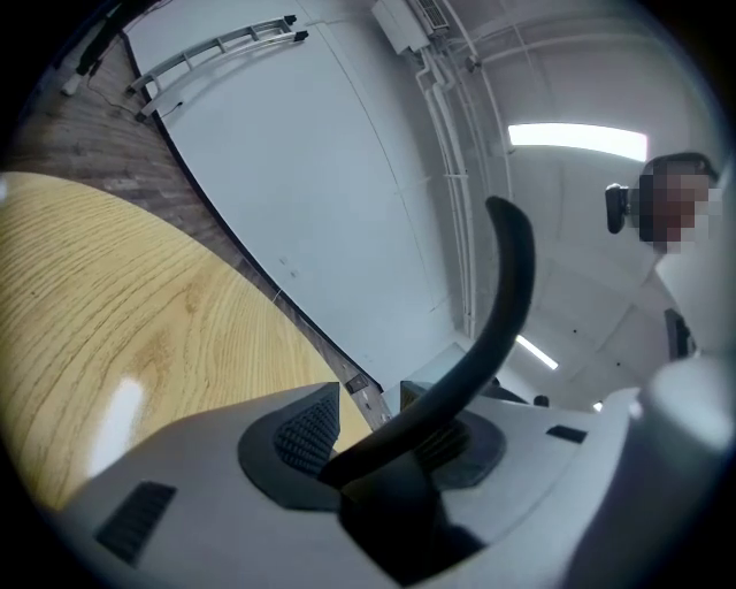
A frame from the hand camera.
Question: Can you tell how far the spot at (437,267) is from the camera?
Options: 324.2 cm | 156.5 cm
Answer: 324.2 cm

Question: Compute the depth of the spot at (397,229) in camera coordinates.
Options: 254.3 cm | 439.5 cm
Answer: 254.3 cm

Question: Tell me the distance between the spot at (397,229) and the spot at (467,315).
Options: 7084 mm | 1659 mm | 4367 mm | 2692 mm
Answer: 2692 mm

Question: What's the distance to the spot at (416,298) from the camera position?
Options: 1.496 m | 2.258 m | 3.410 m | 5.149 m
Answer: 3.410 m

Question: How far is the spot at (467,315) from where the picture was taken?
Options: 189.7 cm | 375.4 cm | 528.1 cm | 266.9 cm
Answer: 375.4 cm

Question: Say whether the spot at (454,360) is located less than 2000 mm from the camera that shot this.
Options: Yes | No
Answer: No

